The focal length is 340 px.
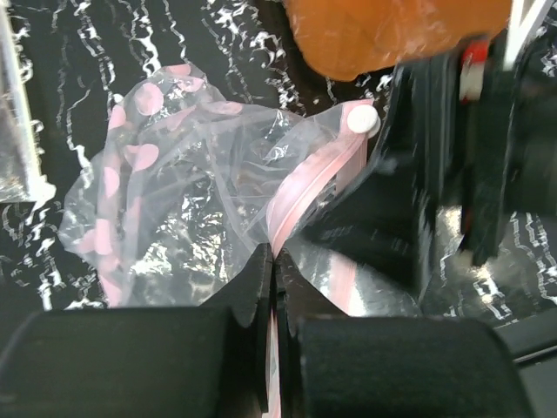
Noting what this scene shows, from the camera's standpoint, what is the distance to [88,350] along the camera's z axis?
0.038 meters

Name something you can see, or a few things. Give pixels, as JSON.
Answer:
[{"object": "white slider", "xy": [362, 118]}, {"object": "zip-top bag", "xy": [165, 200]}]

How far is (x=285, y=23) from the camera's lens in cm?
40.1

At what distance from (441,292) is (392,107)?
28.3cm

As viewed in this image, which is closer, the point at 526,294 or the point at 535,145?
the point at 535,145

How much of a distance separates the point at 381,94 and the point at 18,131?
41.0 centimetres

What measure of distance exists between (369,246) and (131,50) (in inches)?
15.13

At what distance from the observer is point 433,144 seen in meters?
0.118

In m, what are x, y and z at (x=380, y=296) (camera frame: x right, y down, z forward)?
(0.099, 0.082, 0.330)

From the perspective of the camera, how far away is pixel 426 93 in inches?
4.41

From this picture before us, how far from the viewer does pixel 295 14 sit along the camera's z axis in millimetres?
323

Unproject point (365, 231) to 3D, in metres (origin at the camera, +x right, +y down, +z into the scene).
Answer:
(0.041, 0.009, 0.164)

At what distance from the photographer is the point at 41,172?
380mm

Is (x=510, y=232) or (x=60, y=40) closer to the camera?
(x=510, y=232)

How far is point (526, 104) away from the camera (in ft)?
0.431

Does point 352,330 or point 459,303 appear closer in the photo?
point 352,330

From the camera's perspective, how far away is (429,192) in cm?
12.9

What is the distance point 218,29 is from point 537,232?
42.1cm
